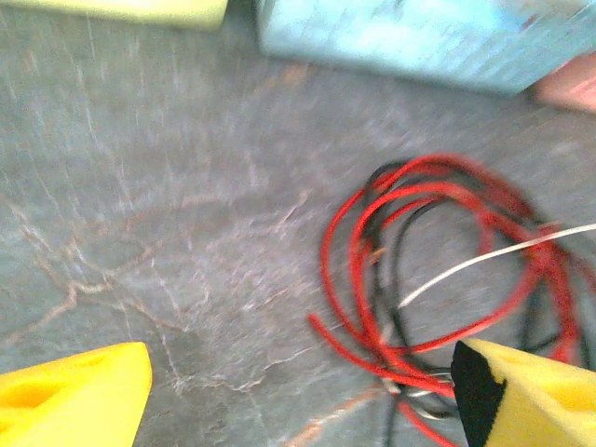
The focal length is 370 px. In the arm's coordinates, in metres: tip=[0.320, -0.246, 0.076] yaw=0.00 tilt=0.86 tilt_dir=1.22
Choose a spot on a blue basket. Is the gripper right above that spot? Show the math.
Blue basket: at (497, 46)
Where the gripper would land: (242, 358)
Error right in the picture ~ 0.128 m
Error up in the picture ~ 0.164 m
Picture right, in the arm's axes = (cos(yaw), sin(yaw)) = (cos(0.00), sin(0.00)) = (1.000, 0.000)
Picture up, in the arm's axes = (-sin(yaw), cos(yaw)) = (0.000, 1.000)
Move = error right * picture right + error up * picture up = 0.128 * (1.000, 0.000) + 0.164 * (0.000, 1.000) = (0.128, 0.164) m
Target = tip + move = (0.320, -0.246) + (0.128, 0.164) = (0.448, -0.082) m
Length of the move = sqrt(0.128**2 + 0.164**2) = 0.208 m
Lined up (within 0.02 m)? 0.208 >= 0.02, so no
